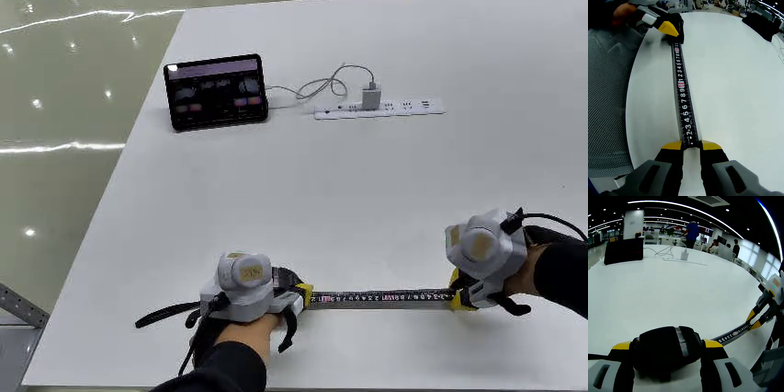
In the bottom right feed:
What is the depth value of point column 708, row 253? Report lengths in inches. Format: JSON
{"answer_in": 43.7}
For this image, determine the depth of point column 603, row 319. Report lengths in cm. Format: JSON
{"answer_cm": 11.8}
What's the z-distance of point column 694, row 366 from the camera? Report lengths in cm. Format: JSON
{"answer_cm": 11.2}
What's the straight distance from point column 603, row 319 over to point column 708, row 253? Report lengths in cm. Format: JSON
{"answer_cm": 126.9}
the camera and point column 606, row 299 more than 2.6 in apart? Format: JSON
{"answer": true}
